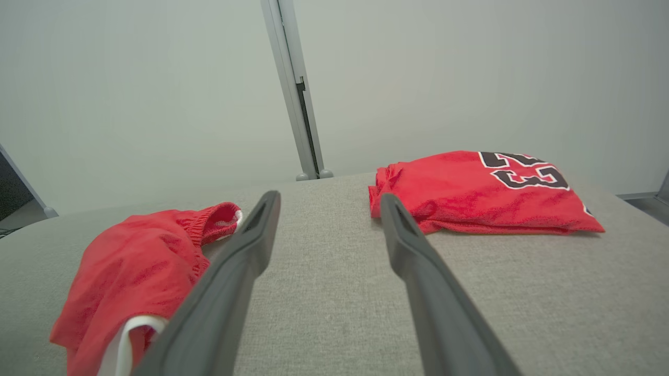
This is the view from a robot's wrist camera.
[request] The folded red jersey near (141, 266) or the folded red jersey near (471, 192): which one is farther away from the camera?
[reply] The folded red jersey near (471, 192).
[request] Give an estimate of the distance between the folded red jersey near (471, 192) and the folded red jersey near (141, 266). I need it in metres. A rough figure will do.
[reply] 0.29 m.
